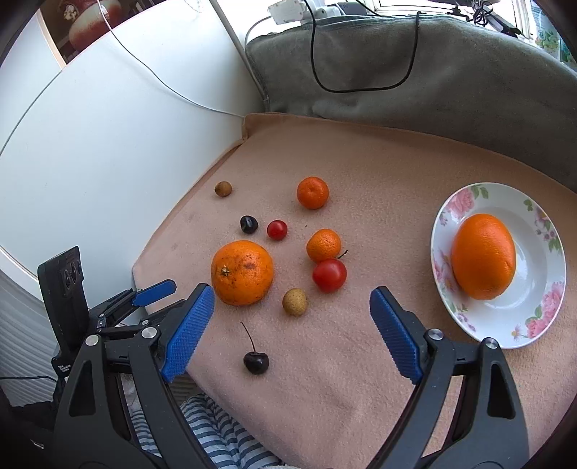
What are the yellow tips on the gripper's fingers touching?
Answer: The gripper's fingertips are blue, not yellow, and they don't appear to be holding anything.
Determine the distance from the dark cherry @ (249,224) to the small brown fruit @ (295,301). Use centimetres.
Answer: 13.3
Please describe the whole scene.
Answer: A black gripper with blue-tipped fingers reaches over a table with a brown covering, where orange, red, brown and dark fruits are scattered. On the right, a white plate with a pink floral rim holds one orange fruit. Behind the table is a grey padded surface with a black cable hanging over it, and a smooth white surface is on the left.
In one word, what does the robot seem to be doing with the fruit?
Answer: Sorting
